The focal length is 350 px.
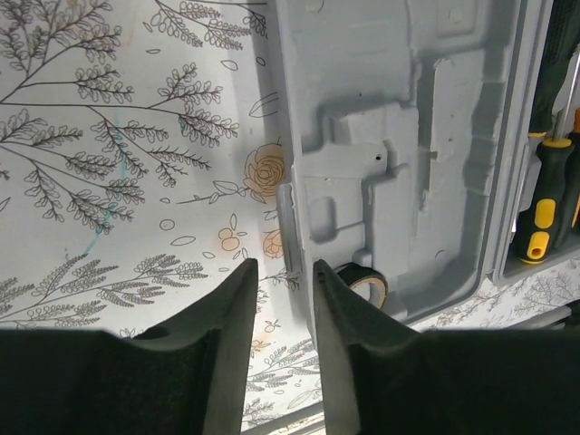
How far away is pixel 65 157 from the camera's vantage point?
13.5 centimetres

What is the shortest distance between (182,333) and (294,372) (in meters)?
0.18

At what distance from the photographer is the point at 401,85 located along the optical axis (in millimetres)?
175

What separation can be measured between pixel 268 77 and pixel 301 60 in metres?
0.02

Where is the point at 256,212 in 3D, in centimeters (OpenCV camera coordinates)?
(-1.7, -0.5, 17.4)

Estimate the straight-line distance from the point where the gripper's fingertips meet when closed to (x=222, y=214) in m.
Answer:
0.04

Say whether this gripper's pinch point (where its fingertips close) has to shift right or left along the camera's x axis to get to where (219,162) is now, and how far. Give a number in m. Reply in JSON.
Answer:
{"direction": "left", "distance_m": 0.029}

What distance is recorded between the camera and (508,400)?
3.0 centimetres

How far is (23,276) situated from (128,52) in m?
0.10

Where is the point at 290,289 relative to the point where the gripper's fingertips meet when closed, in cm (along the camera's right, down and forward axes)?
(0.3, 2.0, 5.3)

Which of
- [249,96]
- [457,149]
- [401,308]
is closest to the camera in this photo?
[249,96]

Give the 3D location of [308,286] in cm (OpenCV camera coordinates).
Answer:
(0.9, 3.5, 18.9)

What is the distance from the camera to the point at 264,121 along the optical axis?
157 mm

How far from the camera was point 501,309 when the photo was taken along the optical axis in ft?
0.97

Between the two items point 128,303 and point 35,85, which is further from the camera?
point 128,303

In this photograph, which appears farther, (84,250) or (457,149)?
(457,149)

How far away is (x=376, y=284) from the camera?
19.9cm

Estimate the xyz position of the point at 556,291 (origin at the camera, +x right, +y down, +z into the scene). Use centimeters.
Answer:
(24.2, 6.3, 31.8)

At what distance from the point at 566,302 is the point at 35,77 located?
0.43 meters

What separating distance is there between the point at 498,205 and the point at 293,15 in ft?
0.51

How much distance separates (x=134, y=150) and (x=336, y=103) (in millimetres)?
92

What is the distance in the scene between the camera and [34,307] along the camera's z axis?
0.15 m

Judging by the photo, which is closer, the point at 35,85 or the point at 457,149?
the point at 35,85

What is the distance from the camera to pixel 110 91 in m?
0.13

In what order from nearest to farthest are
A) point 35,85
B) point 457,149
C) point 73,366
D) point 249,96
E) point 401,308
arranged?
point 73,366 → point 35,85 → point 249,96 → point 457,149 → point 401,308

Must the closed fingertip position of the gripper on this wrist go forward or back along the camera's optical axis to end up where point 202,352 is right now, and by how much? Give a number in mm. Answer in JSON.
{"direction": "back", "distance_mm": 94}

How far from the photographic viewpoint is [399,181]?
175 mm
